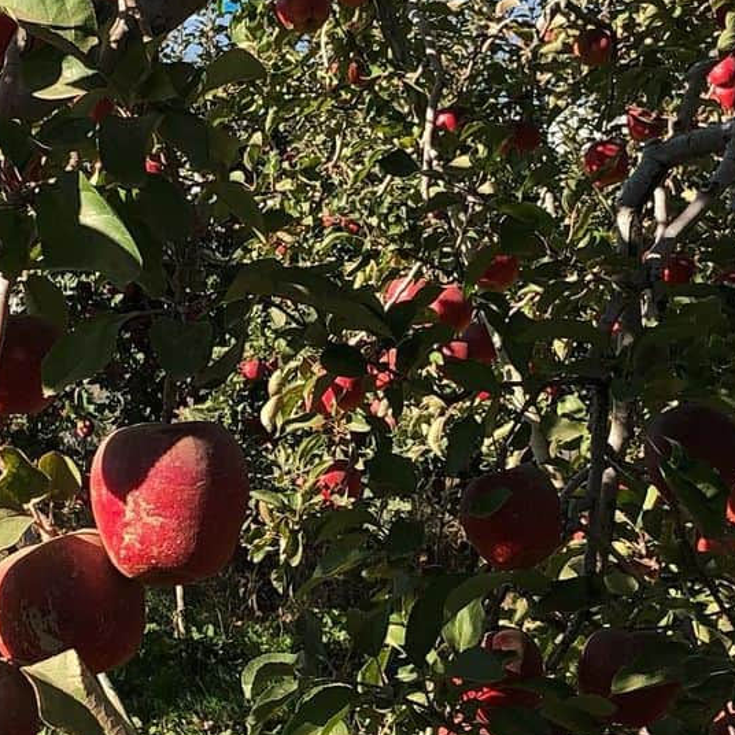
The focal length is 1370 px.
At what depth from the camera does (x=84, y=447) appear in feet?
23.3

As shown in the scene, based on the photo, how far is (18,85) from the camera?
0.85m

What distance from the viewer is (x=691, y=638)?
1530mm

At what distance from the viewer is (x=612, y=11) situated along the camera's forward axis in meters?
3.73

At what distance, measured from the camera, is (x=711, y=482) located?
1256 mm

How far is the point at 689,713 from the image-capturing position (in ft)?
4.57

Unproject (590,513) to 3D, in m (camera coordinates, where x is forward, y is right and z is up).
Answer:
(1.28, 0.21, -0.14)

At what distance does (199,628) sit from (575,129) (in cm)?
408

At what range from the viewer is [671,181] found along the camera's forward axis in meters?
3.01

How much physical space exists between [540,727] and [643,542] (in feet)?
1.95

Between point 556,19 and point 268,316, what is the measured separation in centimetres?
92

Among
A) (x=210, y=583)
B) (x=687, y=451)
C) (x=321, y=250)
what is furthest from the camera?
(x=210, y=583)

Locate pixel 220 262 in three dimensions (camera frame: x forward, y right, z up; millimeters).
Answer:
(1067, -115, 81)

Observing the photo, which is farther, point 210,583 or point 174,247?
point 210,583

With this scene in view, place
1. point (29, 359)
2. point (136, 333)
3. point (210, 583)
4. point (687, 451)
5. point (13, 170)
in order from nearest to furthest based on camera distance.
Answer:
point (13, 170)
point (29, 359)
point (687, 451)
point (136, 333)
point (210, 583)

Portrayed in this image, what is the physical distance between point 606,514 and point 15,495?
2.35 ft

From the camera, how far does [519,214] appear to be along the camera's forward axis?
4.76ft

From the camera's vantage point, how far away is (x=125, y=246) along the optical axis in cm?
68

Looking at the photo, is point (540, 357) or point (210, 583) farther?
point (210, 583)

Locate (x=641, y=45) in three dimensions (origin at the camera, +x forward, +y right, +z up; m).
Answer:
(3.00, 0.58, 0.69)

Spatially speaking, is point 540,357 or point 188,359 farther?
point 540,357

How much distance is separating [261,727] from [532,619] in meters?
0.53

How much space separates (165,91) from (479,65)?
8.54 feet
